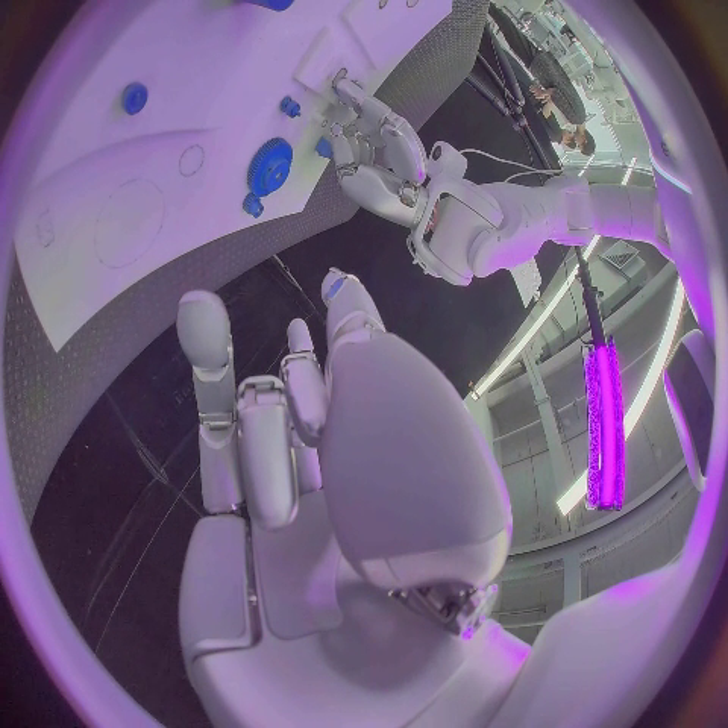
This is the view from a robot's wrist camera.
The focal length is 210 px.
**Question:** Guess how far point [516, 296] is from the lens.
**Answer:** about 97.1 centimetres

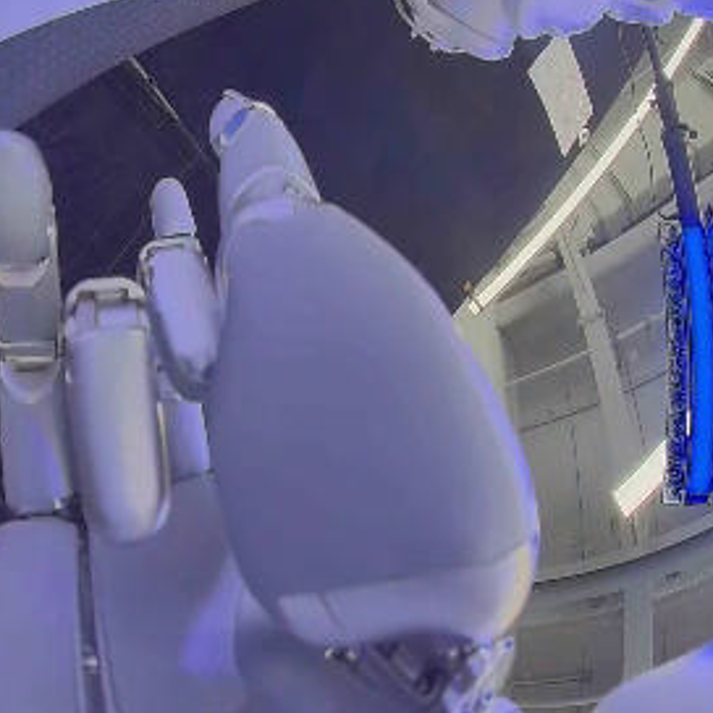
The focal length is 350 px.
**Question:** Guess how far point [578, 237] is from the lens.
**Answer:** about 271.4 centimetres

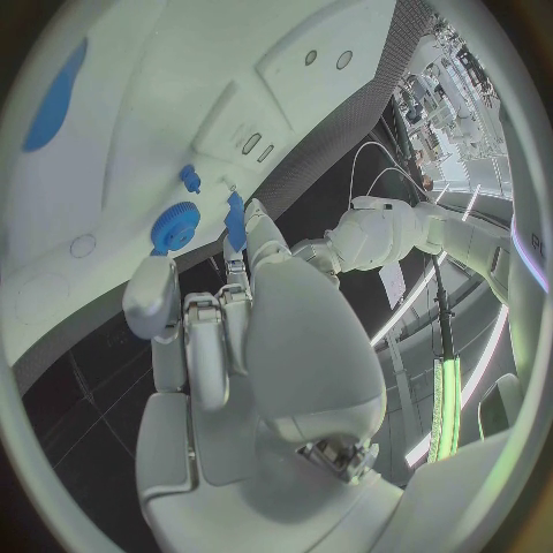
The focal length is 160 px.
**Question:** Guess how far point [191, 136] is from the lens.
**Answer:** about 8.8 centimetres

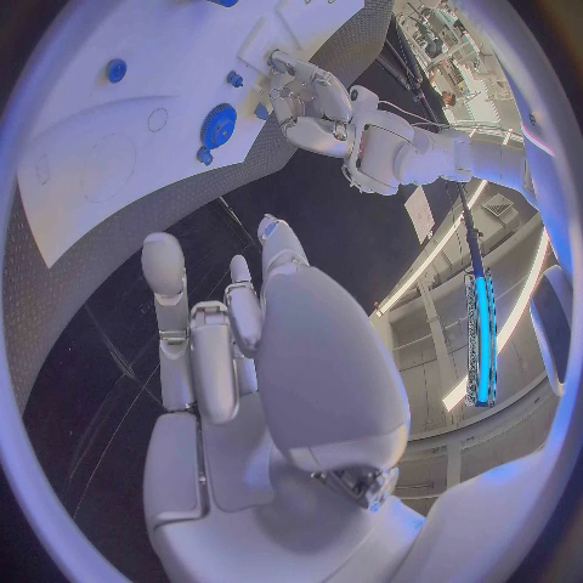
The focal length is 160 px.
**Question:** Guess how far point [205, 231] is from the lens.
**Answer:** about 76.8 centimetres

